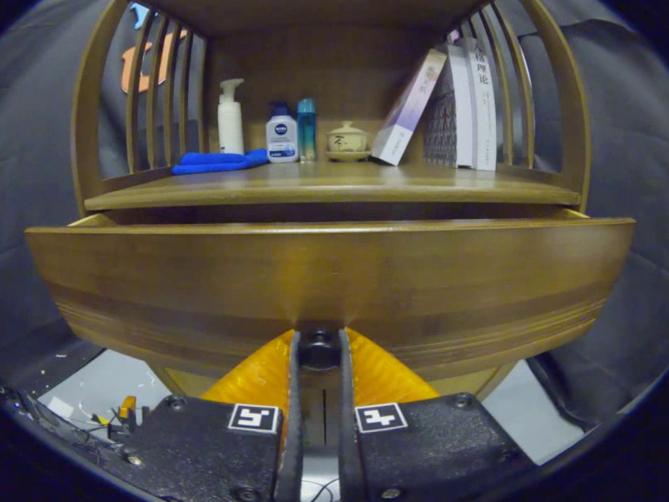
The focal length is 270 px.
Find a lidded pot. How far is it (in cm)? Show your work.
Position in the image: (348, 139)
Edge pixels: (326, 141), (367, 141)
Apparent span = 367 - 326 = 41 px
Real span: about 7.1 cm
Depth = focal length * real span / apparent span = 270 * 7.1 / 41 = 46.8 cm
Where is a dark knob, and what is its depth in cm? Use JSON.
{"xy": [319, 348], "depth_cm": 12.9}
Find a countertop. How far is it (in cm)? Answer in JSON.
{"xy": [329, 188], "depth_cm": 20.3}
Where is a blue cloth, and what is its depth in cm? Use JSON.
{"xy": [219, 162], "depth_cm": 40.0}
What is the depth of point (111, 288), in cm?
15.8
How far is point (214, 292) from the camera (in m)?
0.15
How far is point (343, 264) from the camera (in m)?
0.14
